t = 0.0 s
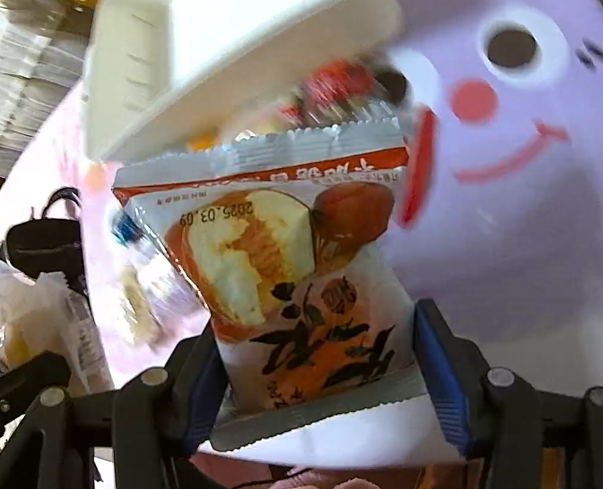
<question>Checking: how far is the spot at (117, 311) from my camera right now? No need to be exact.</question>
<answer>396 millimeters</answer>
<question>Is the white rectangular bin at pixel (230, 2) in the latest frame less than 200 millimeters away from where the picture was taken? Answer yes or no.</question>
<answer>No</answer>
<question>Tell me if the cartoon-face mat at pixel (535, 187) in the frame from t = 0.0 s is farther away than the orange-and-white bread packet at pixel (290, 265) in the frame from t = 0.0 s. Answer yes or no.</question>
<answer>Yes</answer>
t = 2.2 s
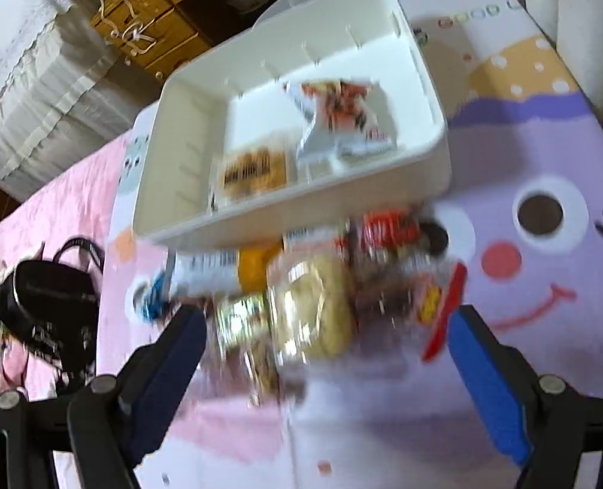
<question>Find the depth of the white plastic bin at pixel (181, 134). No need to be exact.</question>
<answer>444 millimeters</answer>
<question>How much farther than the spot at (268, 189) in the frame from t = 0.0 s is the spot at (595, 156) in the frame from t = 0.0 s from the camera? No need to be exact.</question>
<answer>78 millimeters</answer>
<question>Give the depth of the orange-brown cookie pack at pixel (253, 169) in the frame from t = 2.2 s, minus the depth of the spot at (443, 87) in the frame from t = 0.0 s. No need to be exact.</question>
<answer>131 millimeters</answer>
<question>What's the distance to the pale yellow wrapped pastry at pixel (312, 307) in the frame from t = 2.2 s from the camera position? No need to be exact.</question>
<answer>267 millimeters</answer>
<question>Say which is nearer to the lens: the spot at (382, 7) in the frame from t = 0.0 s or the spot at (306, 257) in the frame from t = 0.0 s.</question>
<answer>The spot at (306, 257) in the frame from t = 0.0 s</answer>
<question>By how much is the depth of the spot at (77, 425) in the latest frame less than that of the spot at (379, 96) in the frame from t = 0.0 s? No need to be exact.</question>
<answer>168 millimeters</answer>
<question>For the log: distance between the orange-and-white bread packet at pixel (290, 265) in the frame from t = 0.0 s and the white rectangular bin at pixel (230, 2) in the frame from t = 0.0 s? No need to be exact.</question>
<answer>363 millimeters</answer>
